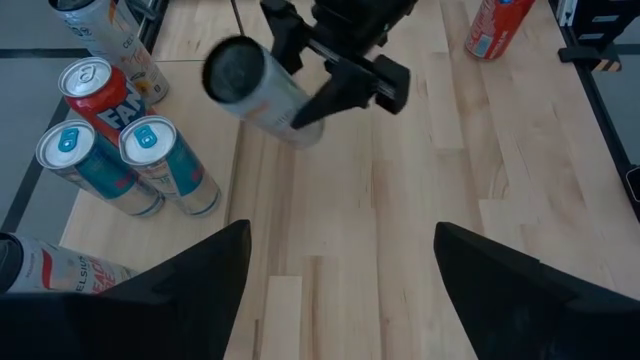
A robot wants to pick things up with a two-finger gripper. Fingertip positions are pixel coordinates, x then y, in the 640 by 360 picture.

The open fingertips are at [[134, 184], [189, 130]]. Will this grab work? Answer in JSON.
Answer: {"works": true}

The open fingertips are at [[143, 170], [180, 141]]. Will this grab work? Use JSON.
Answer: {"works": false, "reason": "too_narrow"}

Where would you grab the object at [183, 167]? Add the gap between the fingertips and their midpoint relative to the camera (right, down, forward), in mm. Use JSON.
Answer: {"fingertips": [[129, 181], [193, 131]], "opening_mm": 74, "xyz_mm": [-153, -26, 308]}

